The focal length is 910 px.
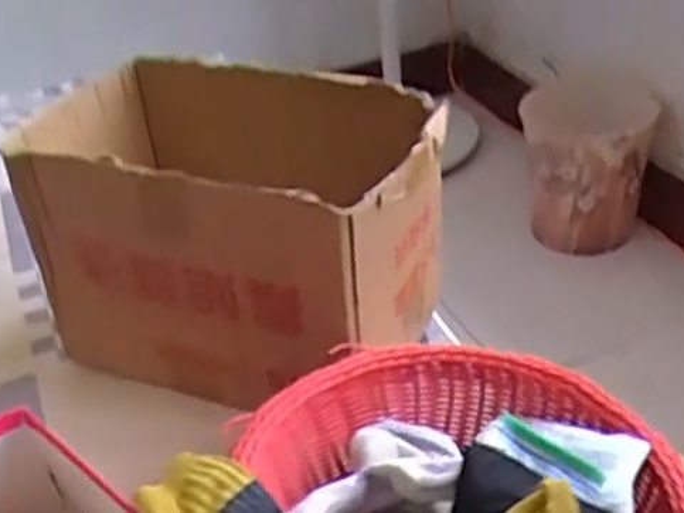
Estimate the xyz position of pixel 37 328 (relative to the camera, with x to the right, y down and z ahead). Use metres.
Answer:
(-0.284, 0.067, 0.842)

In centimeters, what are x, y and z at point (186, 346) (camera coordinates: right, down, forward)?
(-12.8, 7.4, 74.3)

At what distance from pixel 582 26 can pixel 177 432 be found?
47.52 inches

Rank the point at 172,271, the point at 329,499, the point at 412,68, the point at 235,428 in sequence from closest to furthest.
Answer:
the point at 329,499 → the point at 235,428 → the point at 172,271 → the point at 412,68

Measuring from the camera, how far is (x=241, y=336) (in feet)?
2.308

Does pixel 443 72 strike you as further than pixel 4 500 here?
Yes

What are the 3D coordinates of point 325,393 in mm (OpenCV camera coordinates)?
(-12, 94, 623)

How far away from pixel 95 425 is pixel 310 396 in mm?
228

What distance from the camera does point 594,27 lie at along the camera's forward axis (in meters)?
1.632

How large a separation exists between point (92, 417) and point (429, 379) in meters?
0.292

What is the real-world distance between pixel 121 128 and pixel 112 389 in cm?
25.7

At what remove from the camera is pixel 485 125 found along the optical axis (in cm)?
217.4

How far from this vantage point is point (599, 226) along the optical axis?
1.569 metres

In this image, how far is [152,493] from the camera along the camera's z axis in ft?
1.735

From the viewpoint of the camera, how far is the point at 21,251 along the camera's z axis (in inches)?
36.32

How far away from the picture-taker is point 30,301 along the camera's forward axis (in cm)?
88.0

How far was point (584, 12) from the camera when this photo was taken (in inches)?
64.68

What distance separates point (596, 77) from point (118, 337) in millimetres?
1141

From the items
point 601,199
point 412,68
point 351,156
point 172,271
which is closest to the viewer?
point 172,271

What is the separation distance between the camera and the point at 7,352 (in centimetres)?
82.2

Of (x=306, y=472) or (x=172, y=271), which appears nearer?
(x=306, y=472)

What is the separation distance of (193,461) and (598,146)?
1.084 meters
